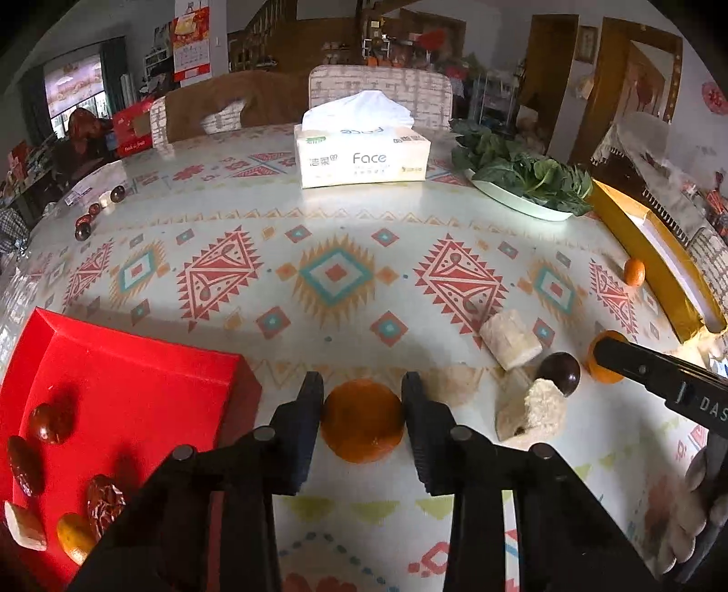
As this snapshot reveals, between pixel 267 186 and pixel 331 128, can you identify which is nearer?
pixel 331 128

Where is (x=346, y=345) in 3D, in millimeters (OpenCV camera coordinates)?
(-10, 22, 157)

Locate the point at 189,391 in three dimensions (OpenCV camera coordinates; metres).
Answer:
(-0.095, 0.046, 0.127)

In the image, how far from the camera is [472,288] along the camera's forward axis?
0.192m

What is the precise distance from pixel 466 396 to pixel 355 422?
0.066m

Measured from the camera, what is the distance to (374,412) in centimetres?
10.1

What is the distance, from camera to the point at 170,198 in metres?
0.267

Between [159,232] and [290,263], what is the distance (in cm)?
16.3

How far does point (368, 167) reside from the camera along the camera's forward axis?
260 mm

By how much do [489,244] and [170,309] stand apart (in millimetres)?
263

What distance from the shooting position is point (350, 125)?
0.249m

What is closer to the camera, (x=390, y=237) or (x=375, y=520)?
(x=375, y=520)

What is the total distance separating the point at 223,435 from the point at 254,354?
0.212 ft

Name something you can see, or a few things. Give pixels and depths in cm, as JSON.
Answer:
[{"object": "tissue box", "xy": [362, 157], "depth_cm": 24.9}, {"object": "red tray", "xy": [137, 392], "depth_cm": 12.1}, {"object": "dark round fruit", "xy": [561, 371], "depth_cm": 12.5}, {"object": "orange", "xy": [363, 421], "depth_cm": 9.9}]

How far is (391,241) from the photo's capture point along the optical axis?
21.9cm

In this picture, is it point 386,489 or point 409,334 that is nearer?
point 386,489

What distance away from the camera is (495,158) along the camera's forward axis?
27.1 centimetres

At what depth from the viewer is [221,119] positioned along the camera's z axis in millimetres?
574
